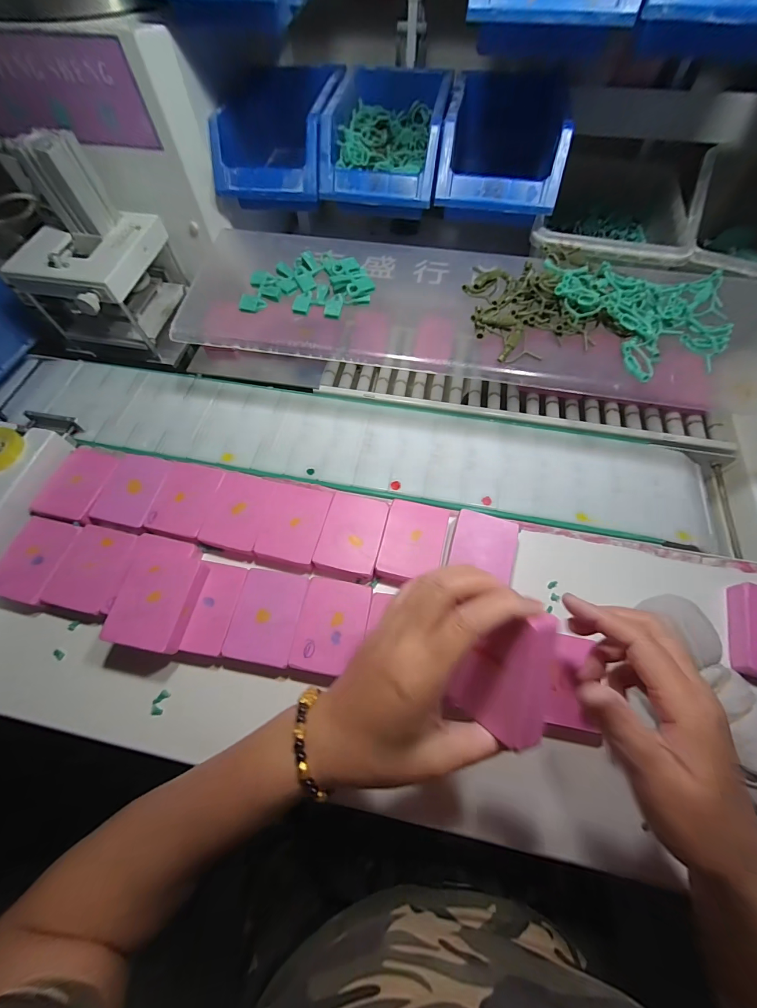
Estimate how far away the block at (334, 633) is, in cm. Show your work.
Opposite edges: (345, 581), (320, 677)
Physical size ≈ 8.8 cm
Size in the image = sqrt((345 - 320)^2 + (677 - 581)^2) = 99 px
Focal length ≈ 370 px
Depth = focal length * physical size / size in the image = 370 * 8.8 / 99 = 32.9 cm
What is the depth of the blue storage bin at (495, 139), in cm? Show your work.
Opposite edges: (503, 72), (503, 223)
Physical size ≈ 16.8 cm
Size in the image = 223 - 72 = 151 px
Depth = focal length * physical size / size in the image = 370 * 16.8 / 151 = 41.2 cm
